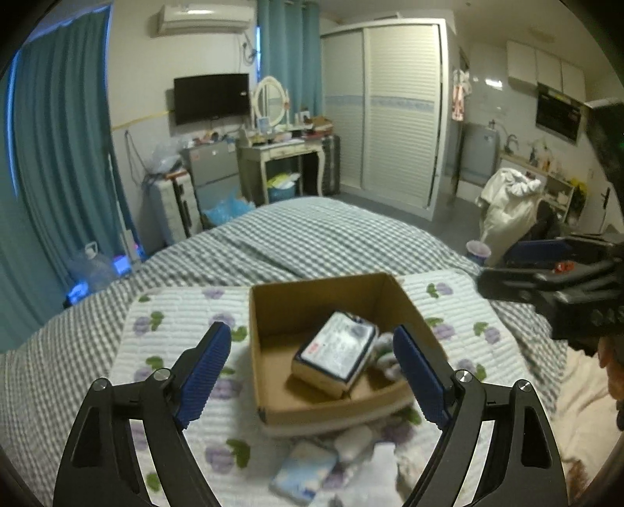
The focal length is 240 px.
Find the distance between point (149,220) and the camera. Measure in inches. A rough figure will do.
68 inches
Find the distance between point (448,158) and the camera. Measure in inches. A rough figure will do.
78 inches
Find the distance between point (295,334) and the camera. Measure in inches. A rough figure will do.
15 inches
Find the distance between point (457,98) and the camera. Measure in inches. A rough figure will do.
64 inches
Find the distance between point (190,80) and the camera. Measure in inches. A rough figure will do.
54 inches
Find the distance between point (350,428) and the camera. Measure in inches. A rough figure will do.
9 inches
